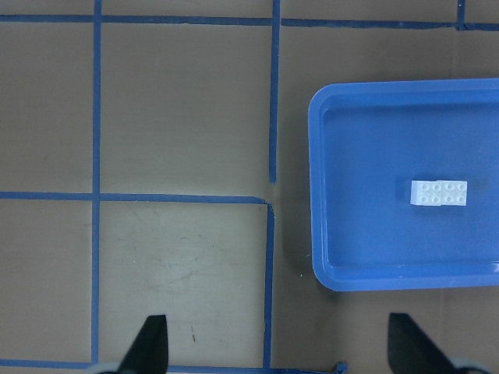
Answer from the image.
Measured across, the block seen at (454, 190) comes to 32 millimeters.
